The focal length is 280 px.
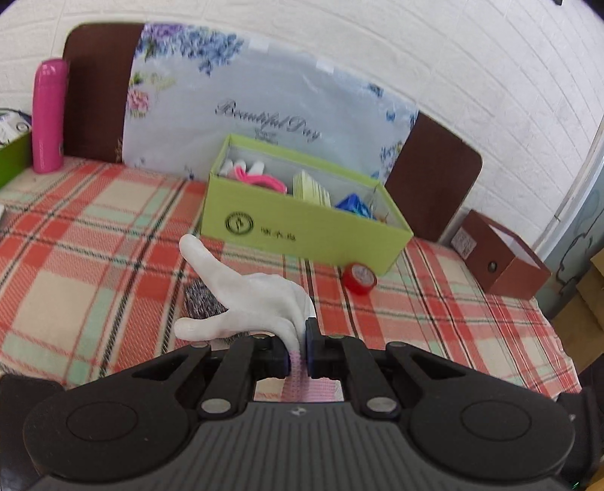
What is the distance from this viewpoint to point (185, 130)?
0.397 m

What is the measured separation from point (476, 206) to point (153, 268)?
0.697 m

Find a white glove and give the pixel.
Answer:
(249, 294)

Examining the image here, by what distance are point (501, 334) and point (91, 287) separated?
0.652 meters

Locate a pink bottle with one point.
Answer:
(49, 115)

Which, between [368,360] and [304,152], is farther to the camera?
[304,152]

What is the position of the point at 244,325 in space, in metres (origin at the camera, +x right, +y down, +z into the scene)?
(-0.026, 0.033, 0.128)

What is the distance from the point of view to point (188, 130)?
0.399 m

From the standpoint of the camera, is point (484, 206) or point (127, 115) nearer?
point (127, 115)

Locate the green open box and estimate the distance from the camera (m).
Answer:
(302, 223), 0.341 m

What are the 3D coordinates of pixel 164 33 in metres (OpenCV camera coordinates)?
(-0.203, -0.337, 0.288)

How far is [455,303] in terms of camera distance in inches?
17.51

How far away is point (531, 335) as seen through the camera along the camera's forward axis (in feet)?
1.567

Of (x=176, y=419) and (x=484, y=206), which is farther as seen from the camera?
(x=484, y=206)

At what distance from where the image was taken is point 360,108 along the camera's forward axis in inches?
16.11

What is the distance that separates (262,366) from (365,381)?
0.040 metres

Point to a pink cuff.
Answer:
(306, 389)

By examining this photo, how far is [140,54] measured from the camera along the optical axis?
0.297 metres

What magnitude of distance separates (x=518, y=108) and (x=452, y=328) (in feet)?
1.712

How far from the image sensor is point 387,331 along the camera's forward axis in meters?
0.339

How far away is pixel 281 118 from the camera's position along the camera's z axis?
409mm

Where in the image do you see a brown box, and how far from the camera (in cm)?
[502, 260], 47.6 cm
